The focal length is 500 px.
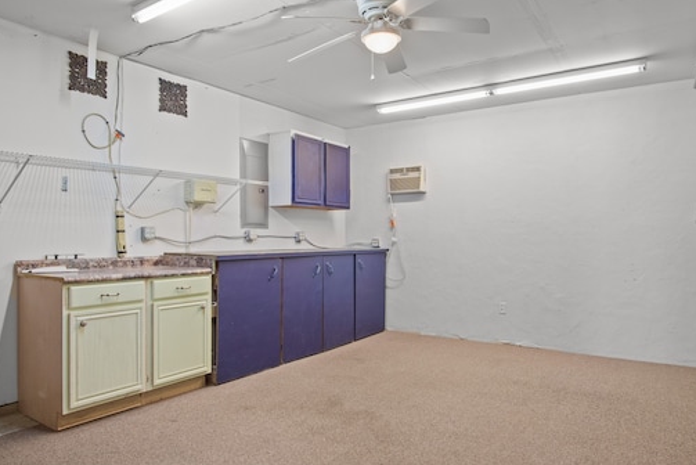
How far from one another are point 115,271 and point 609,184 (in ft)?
13.7

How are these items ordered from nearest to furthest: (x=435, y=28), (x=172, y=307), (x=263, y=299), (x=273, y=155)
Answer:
1. (x=435, y=28)
2. (x=172, y=307)
3. (x=263, y=299)
4. (x=273, y=155)

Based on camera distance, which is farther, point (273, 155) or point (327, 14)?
point (273, 155)

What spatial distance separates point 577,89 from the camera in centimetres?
449

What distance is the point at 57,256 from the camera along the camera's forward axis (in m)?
3.39

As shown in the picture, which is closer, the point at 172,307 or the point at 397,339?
the point at 172,307

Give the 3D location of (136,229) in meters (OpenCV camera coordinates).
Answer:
(-1.63, -0.02, 3.87)

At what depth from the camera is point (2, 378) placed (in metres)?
3.14

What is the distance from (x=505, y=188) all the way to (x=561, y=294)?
1.17 metres

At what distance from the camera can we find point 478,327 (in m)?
5.19

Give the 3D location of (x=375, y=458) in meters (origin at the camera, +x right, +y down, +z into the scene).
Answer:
(0.14, 1.13, 2.47)

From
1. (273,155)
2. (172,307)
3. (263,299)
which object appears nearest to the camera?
(172,307)

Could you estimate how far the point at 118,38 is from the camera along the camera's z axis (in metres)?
3.45

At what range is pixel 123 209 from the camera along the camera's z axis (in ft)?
12.4

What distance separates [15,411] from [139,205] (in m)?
1.60

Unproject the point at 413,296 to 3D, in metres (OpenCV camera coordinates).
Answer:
(0.74, 0.73, 5.64)

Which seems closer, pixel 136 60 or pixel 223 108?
pixel 136 60

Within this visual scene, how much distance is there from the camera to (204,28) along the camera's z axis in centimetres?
330

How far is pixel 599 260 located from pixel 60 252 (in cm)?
443

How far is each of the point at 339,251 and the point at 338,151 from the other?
1186mm

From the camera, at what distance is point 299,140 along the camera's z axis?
16.1ft

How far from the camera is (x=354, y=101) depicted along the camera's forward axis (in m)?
4.98

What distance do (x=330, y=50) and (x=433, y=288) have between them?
9.49 ft
